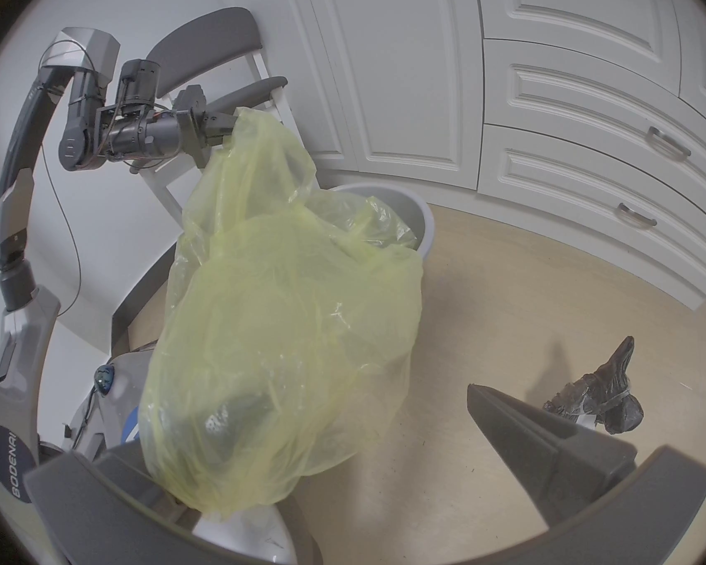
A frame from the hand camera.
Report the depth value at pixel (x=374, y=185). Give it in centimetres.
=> Around 31.2 cm
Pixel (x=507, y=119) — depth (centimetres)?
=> Around 31.2 cm
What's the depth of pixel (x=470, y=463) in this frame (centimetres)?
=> Around 23.7 cm
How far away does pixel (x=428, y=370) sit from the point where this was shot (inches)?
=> Around 13.7 in
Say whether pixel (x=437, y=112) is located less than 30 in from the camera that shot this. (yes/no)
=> Yes
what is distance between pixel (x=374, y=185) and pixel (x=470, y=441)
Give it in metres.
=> Around 0.425 m
